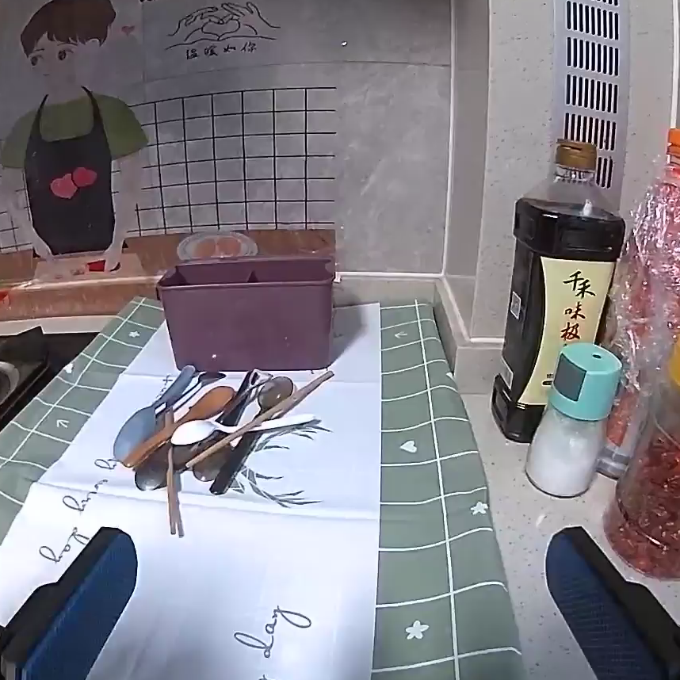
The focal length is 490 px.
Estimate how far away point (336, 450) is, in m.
0.423
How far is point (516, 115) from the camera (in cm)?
36.4
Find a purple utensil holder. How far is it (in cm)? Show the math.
Location: (235, 313)
Endpoints: (166, 315), (331, 313)
Size in pixels = √((331 - 166)² + (315 - 313)²) = 165 px
Real size ≈ 17.8 cm
Distance = focal length × real size / size in pixels = 490 × 17.8 / 165 = 52.9 cm
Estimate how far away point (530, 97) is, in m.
0.353
